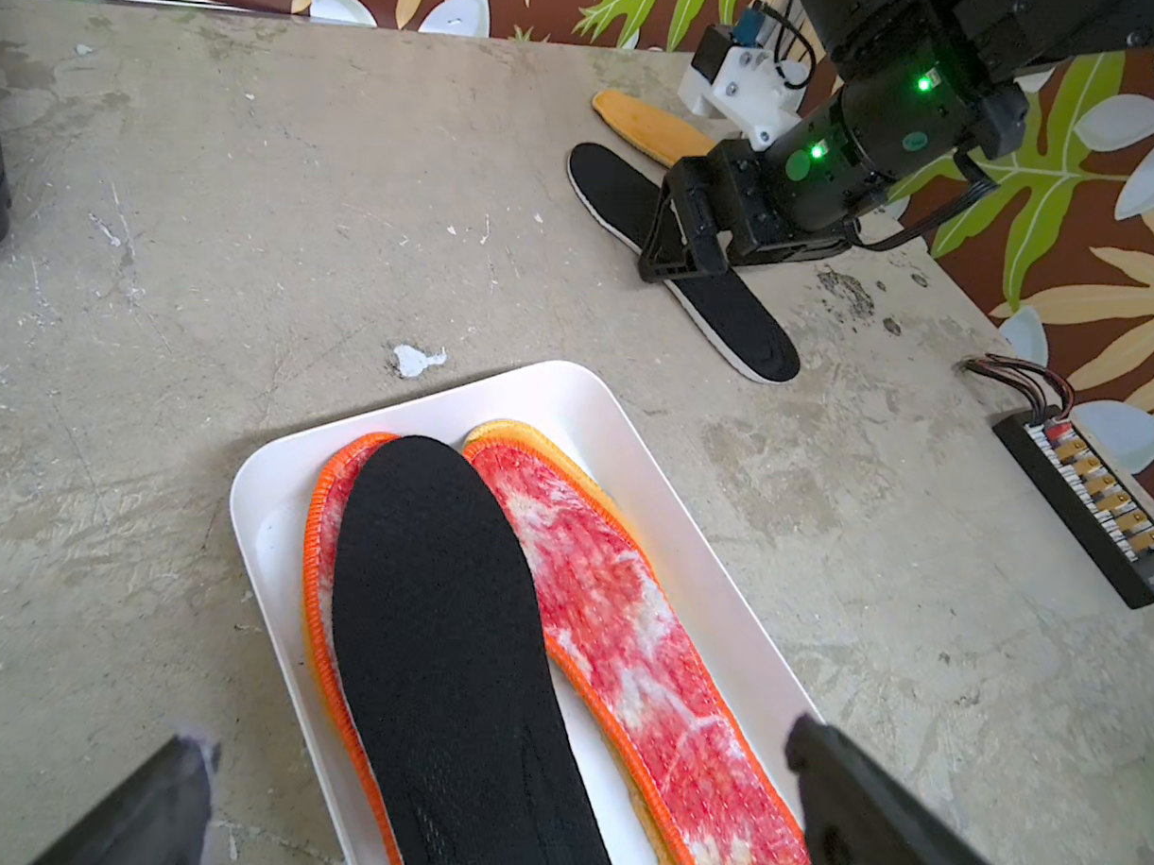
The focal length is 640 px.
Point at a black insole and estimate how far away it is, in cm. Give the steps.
Pixel: (448, 638)
Edges: (351, 759), (555, 697)
Span in pixels = sqrt((555 - 351)**2 + (759 - 697)**2) = 213 px
Actual span ~ 7.5 cm
Distance = focal length * actual span / span in pixels = 640 * 7.5 / 213 = 22.5 cm
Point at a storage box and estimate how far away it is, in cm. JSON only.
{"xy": [264, 520], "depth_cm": 25.9}
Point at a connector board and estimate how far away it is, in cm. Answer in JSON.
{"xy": [1095, 501], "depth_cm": 44.9}
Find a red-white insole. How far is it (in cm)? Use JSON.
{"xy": [325, 520], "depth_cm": 26.0}
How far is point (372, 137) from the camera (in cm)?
44.7
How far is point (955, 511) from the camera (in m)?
0.422
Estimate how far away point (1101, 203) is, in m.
0.561
